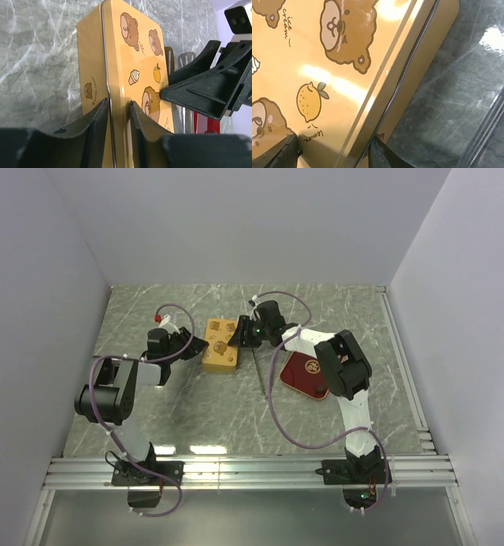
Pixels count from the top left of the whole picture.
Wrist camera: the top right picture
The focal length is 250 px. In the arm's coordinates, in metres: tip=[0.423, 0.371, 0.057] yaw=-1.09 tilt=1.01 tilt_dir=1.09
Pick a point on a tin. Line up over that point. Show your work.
Tin: pixel (336, 40)
Going straight down, the gripper lands at: (332, 141)
Gap right in the picture ~ 0.018 m
Gap up in the picture ~ 0.055 m
Picture right, in the arm's axes = (cos(yaw), sin(yaw)) = (cos(-1.09), sin(-1.09)) = (0.462, -0.887)
Picture up, in the arm's axes = (-sin(yaw), cos(yaw)) = (0.887, 0.462)
Move = gap right * picture right + gap up * picture up = 0.018 * (0.462, -0.887) + 0.055 * (0.887, 0.462) = (0.057, 0.009) m
New position = tip + move = (0.423, 0.371) + (0.057, 0.009) = (0.480, 0.380) m
Length of the move = sqrt(0.057**2 + 0.009**2) = 0.058 m
Lined up before moving (within 0.02 m)? 0.058 >= 0.02, so no
